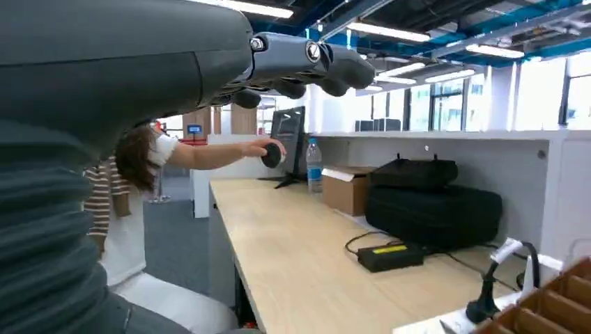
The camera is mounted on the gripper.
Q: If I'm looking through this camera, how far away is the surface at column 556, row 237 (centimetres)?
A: Its depth is about 43 centimetres.
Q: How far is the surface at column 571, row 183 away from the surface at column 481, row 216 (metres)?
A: roughly 0.22 metres
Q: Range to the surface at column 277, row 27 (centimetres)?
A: 459 centimetres from the camera.
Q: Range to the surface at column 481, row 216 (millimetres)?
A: It's roughly 628 millimetres from the lens.
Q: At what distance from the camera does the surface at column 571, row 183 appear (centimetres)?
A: It's 43 centimetres away.
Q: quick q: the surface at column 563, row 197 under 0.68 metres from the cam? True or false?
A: True
